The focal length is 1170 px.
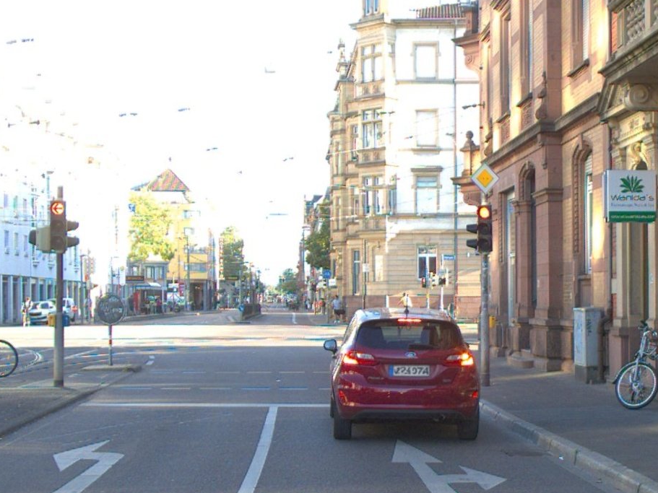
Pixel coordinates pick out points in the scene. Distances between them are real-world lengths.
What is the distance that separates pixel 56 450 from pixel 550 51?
47.5ft

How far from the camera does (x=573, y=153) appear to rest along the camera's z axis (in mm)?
22558

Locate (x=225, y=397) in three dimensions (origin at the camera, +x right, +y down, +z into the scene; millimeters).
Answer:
(-1635, 2290, 18716)

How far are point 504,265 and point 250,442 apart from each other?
16566mm

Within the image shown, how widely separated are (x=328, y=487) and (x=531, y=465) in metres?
2.36

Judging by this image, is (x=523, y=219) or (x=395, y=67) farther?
(x=395, y=67)

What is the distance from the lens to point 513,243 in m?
28.5

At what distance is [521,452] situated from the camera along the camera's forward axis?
12.3m

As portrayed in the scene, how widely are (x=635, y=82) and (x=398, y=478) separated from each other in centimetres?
749

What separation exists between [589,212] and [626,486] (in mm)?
12984

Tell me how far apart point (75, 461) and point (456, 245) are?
6074 centimetres

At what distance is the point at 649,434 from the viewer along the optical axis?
12.5 metres

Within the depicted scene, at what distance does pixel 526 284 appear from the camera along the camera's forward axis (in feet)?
85.4

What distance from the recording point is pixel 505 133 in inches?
1105

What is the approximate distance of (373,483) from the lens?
10.00 metres

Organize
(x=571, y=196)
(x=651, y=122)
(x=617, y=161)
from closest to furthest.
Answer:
(x=651, y=122) < (x=617, y=161) < (x=571, y=196)

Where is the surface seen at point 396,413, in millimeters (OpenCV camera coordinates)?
(748, 1760, 12876)

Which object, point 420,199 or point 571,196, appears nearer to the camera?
point 571,196

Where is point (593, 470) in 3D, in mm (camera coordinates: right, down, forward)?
(2531, 2051, 10935)

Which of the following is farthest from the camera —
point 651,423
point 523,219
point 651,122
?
point 523,219

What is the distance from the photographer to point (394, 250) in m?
71.7

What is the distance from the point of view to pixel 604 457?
10843 mm

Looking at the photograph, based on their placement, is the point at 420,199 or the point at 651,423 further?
the point at 420,199
